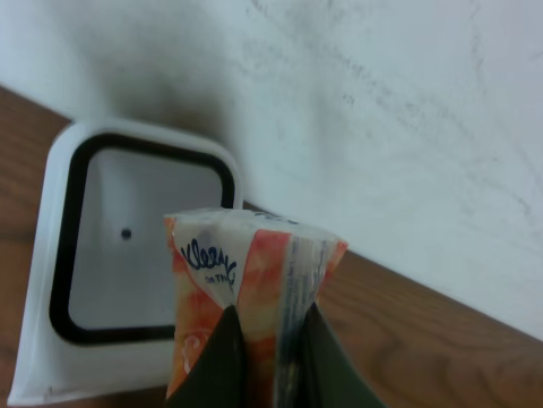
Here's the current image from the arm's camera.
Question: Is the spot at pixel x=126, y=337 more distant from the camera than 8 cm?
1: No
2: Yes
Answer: 2

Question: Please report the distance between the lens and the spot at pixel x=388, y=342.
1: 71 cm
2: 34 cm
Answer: 2

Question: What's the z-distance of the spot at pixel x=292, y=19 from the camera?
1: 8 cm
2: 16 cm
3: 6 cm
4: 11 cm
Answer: 2

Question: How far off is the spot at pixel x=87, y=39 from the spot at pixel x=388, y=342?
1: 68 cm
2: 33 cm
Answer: 2

